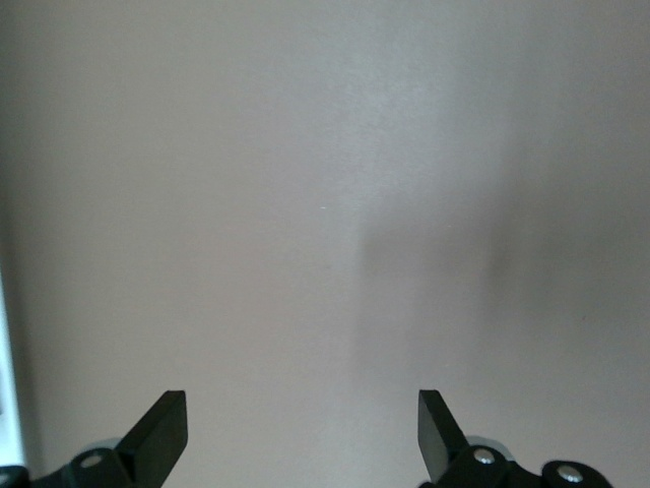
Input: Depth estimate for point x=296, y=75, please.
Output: approximately 286 millimeters
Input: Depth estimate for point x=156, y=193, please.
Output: approximately 341 millimeters
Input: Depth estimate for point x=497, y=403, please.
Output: approximately 297 millimeters
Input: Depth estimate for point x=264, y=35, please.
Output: approximately 286 millimeters
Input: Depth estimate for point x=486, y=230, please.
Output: approximately 273 millimeters
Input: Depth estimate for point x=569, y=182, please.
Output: approximately 253 millimeters
